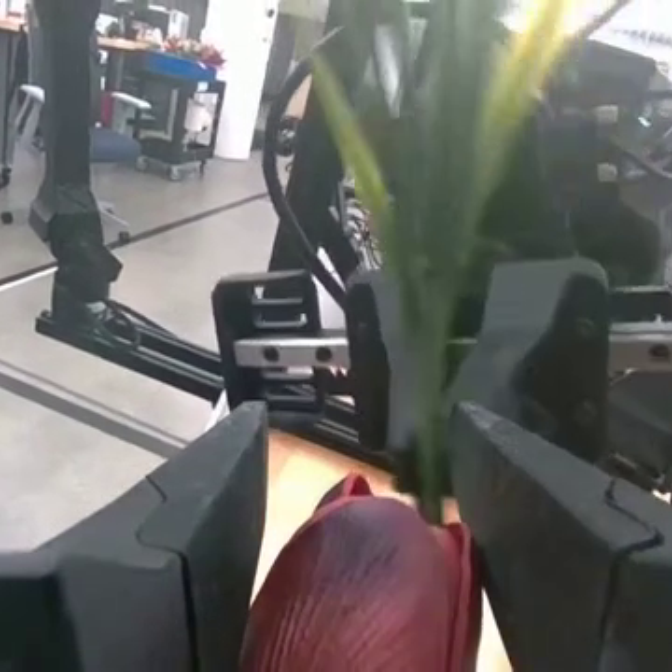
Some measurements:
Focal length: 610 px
Is the dark red ribbed vase seen at column 355, row 579 less than 1 cm away from the gripper tips or not?
1) Yes
2) No
-> 2) No
